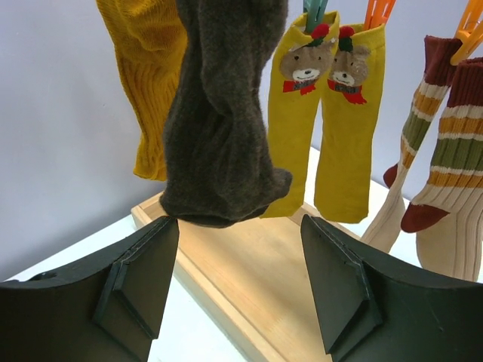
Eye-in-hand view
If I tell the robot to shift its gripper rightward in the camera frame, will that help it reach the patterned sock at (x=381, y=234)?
yes

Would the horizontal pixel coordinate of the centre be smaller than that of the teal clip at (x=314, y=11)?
yes

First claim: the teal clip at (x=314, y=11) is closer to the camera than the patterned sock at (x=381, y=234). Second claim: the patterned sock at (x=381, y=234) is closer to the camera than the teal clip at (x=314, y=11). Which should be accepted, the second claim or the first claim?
the first claim

